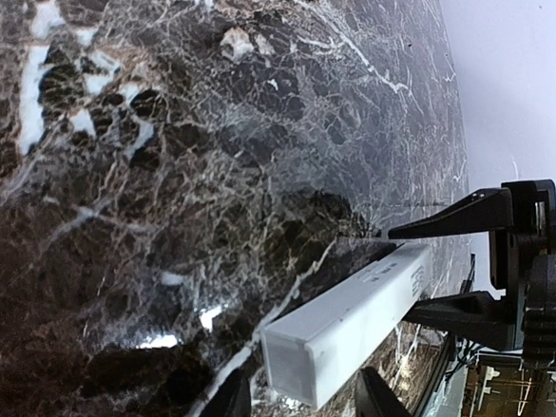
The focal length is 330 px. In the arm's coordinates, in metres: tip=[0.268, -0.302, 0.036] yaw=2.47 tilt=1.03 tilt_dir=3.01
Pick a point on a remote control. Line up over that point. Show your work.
Remote control: pixel (314, 345)
Where the gripper would land: (246, 362)
Offset right in the picture ~ 0.007 m
Offset up in the picture ~ 0.011 m
Picture right, in the arm's axes = (cos(yaw), sin(yaw)) = (cos(2.47), sin(2.47)) = (-0.783, 0.622)
Picture up, in the arm's axes = (-sin(yaw), cos(yaw)) = (-0.622, -0.783)
Move = offset right * picture right + offset up * picture up = 0.007 * (-0.783, 0.622) + 0.011 * (-0.622, -0.783) = (-0.012, -0.004) m
Goal = tip + move = (0.268, -0.302) + (-0.012, -0.004) = (0.256, -0.306) m
Distance to move = sqrt((-0.012)**2 + (-0.004)**2) = 0.013 m
Lined up before the move (within 0.02 m)? 0.013 < 0.02, so yes
